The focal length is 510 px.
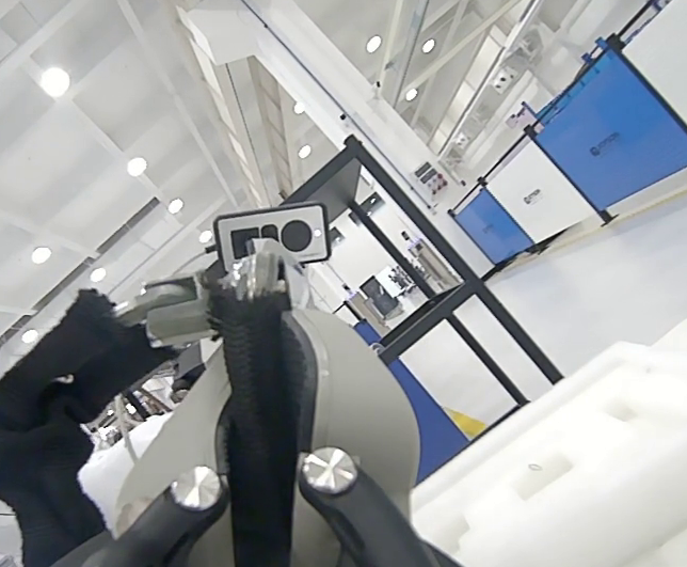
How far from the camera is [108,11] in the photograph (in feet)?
15.120

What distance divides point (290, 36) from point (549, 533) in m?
4.827

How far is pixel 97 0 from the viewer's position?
4478 millimetres

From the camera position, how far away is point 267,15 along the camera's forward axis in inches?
178.92

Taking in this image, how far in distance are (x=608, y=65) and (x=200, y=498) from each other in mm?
4020

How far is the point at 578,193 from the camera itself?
417.0cm

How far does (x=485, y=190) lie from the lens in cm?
501.1

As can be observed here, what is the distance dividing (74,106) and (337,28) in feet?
9.642

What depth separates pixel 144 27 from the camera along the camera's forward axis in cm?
493.4

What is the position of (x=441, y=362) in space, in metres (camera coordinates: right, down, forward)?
(0.693, 0.592, 3.826)

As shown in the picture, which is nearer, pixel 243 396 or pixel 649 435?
pixel 243 396

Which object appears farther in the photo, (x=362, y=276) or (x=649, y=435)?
(x=362, y=276)

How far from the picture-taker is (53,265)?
20.249 feet

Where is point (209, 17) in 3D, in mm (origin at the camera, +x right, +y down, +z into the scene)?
(-1179, -2282, 4544)

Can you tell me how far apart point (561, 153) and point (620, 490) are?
13.673ft

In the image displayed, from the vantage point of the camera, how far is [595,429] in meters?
0.407

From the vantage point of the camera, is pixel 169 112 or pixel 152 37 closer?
pixel 152 37
